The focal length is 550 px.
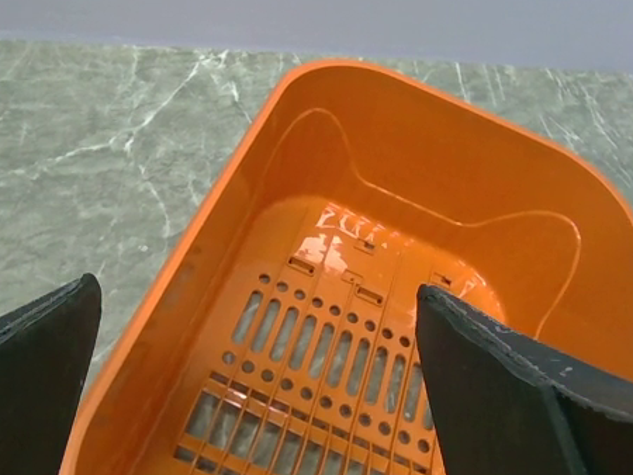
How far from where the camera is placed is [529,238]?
0.466 m

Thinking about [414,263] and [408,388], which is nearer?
[408,388]

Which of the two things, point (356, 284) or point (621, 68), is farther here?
point (621, 68)

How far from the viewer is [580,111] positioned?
792 mm

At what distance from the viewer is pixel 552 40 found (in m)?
0.795

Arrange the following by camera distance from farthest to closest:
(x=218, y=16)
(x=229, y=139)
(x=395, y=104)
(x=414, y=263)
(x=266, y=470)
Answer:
1. (x=218, y=16)
2. (x=229, y=139)
3. (x=414, y=263)
4. (x=395, y=104)
5. (x=266, y=470)

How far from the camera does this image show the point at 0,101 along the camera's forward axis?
1.645ft

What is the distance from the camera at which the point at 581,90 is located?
0.827m

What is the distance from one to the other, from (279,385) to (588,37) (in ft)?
2.318

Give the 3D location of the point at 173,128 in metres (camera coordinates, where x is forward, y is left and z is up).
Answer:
(0.547, 0.145, 0.110)

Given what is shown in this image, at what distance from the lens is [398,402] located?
0.429m

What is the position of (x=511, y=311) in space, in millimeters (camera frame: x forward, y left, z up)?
(493, -169, -64)

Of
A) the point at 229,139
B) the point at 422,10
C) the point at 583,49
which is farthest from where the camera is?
the point at 583,49

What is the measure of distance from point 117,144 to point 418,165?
28.1 cm

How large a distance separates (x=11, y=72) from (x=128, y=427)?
40.2 centimetres

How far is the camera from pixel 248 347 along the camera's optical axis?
41.5 cm

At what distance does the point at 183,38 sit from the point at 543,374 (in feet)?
2.016

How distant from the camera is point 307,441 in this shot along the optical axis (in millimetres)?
389

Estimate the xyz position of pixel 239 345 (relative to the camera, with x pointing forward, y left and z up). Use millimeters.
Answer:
(414, 58, -81)

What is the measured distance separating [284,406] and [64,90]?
0.379 m

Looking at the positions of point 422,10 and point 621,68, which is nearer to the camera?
point 422,10

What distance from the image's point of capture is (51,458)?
11.6 centimetres

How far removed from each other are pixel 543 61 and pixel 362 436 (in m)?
0.658
